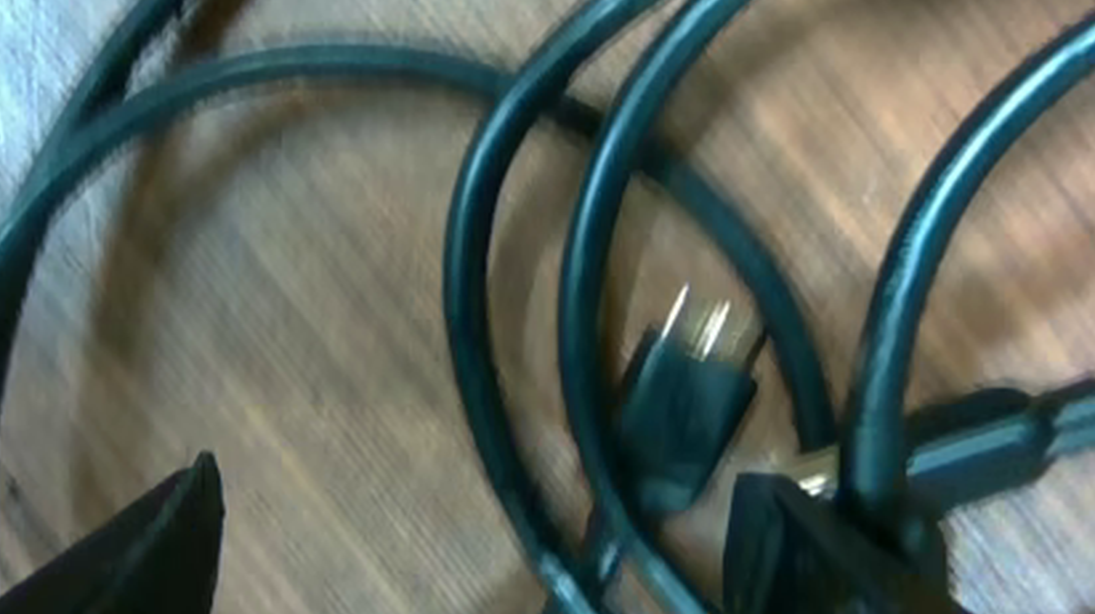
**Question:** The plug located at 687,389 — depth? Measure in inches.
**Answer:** 4.4

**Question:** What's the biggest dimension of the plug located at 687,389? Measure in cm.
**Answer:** 2.8

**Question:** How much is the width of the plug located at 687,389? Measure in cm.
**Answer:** 1.6

